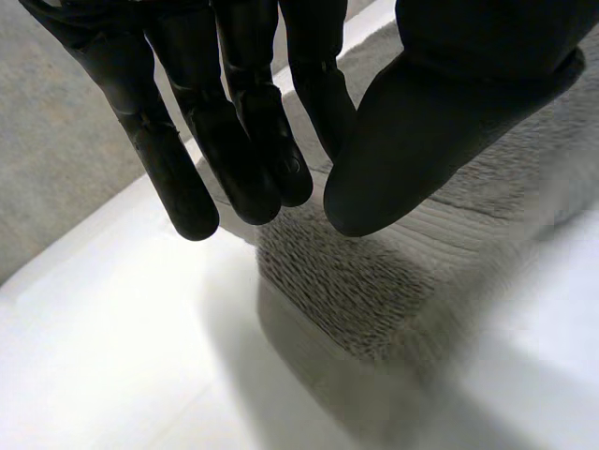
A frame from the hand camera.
* **closer one (the spot at (50, 221), the spot at (4, 301)):** the spot at (4, 301)
* **depth of the spot at (26, 81):** 529 mm
* **farther item, the spot at (56, 50) vs the spot at (38, 292):** the spot at (56, 50)
* **the spot at (100, 227) distance from lens:** 501 mm
* **the spot at (40, 105) depth value:** 544 mm
* **the spot at (50, 221) to the spot at (100, 227) dist:** 160 mm
